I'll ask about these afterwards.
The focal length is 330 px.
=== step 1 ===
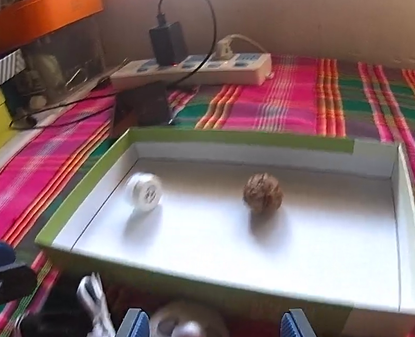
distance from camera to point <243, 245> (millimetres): 213
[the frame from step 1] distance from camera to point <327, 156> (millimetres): 253
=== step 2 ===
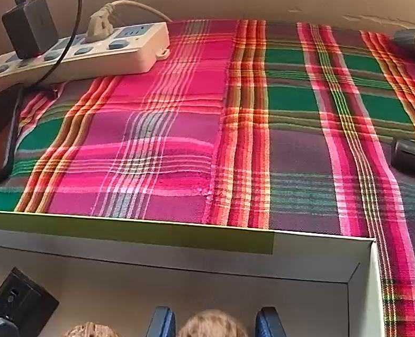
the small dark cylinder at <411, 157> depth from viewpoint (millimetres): 175
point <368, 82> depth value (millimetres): 253
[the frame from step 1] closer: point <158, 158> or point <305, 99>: point <158, 158>
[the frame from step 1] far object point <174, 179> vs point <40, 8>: point <40, 8>
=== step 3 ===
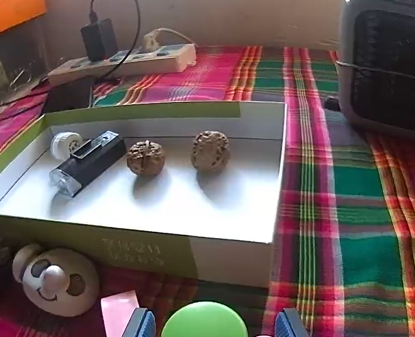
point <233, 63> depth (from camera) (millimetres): 472
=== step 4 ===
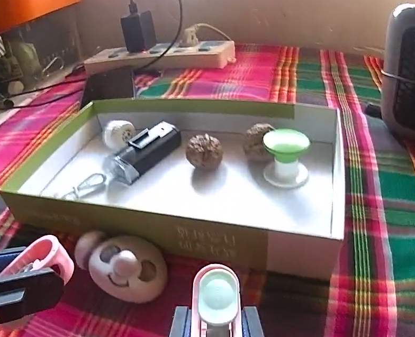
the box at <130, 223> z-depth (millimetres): 185
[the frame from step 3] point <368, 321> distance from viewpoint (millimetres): 132
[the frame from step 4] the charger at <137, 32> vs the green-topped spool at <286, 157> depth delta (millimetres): 274
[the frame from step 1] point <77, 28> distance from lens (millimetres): 571
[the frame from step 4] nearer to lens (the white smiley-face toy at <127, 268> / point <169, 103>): white smiley-face toy at <127, 268>
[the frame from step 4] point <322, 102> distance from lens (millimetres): 345
